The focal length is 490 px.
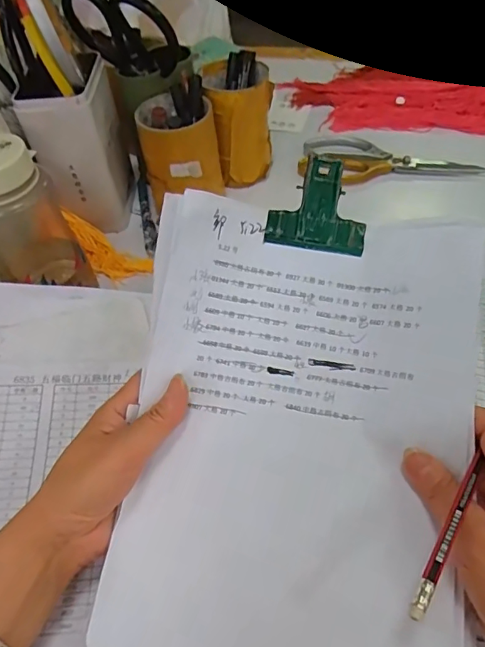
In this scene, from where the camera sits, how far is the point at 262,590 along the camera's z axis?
30.8cm

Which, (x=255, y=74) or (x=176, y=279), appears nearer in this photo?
(x=176, y=279)

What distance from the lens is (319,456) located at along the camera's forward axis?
32.6 centimetres

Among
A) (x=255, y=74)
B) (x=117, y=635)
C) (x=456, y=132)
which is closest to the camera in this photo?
(x=117, y=635)

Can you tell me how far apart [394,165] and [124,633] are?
55.3 centimetres

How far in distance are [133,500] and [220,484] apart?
0.191 feet

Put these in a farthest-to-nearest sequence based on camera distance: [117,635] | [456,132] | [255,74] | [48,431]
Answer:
[456,132] > [255,74] > [48,431] > [117,635]

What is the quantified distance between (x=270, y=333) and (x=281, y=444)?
0.249 feet

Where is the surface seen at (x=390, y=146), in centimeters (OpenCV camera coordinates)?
(19.3, -23.1, 63.9)

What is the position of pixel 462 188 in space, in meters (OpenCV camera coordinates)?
(0.257, -0.158, 0.572)

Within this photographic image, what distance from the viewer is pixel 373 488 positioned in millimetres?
314

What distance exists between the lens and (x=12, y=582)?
10.99 inches

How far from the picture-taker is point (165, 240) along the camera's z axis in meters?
0.325

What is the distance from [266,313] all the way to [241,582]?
0.578ft

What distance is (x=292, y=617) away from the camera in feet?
0.987

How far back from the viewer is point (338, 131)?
67.0 centimetres

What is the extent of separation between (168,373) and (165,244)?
0.087 meters

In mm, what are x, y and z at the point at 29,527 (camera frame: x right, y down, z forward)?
(-127, 122, 292)

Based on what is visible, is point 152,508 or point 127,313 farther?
point 127,313

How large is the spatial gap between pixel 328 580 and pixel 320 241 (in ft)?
0.723

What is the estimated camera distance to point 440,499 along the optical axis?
0.959 feet

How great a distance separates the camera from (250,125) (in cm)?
55.9
